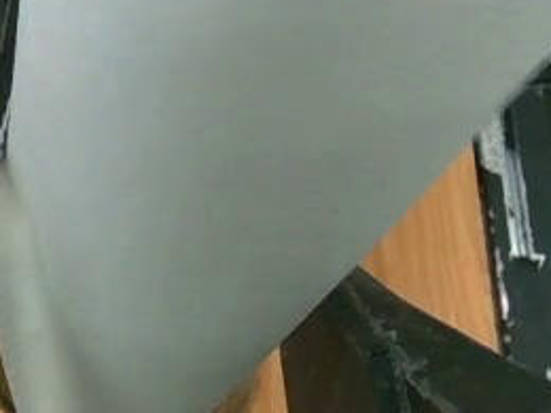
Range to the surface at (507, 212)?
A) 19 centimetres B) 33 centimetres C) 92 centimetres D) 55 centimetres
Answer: D)
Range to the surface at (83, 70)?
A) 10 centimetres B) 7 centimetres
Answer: A)
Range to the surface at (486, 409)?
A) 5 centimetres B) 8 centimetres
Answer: B)
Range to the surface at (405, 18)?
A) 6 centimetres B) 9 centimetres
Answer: B)
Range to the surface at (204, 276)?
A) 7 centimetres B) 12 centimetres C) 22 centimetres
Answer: B)
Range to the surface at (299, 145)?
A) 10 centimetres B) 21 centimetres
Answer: A)
